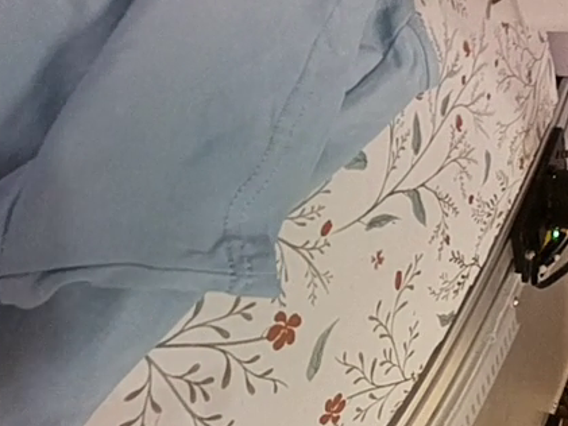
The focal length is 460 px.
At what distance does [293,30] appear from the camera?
0.534ft

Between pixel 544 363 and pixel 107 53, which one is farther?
pixel 544 363

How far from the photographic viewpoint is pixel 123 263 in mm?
124

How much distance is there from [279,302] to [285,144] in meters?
0.065

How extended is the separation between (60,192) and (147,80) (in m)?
0.041

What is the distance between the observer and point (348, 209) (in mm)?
213

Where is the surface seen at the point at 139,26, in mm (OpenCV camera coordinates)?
(-42, -55, 123)

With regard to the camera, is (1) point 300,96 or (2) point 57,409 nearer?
(2) point 57,409

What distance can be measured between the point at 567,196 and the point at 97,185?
42.4 centimetres

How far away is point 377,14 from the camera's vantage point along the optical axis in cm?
19.3

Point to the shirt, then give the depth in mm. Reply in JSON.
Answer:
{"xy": [76, 135], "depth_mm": 114}

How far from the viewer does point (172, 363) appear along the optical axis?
0.152 meters

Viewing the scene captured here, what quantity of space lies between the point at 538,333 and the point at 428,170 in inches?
14.50

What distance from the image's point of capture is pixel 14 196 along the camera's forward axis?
10.4 cm

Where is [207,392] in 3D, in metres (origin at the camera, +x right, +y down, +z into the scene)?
(-0.030, 0.068, 0.163)

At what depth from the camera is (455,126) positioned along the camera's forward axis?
0.930 feet

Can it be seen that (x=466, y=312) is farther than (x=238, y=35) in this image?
Yes

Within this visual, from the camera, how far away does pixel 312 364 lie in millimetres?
203
